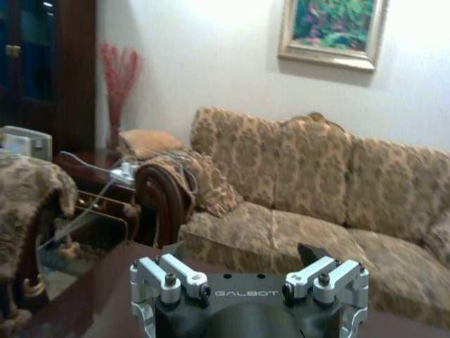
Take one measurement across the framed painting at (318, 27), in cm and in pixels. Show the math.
Physical span ≈ 78.3 cm
Edges: (282, 23), (380, 36)
Apparent span = √((380 - 282)² + (36 - 23)²) = 99 px
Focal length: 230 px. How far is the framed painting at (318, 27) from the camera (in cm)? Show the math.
Distance from the camera = focal length × physical span / apparent span = 230 × 78.3 / 99 = 181.9 cm
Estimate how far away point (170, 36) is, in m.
2.17
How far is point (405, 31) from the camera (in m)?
1.83
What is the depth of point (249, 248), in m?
1.26
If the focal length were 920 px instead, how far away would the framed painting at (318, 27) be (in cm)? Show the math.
Distance from the camera = focal length × physical span / apparent span = 920 × 78.3 / 99 = 727.6 cm
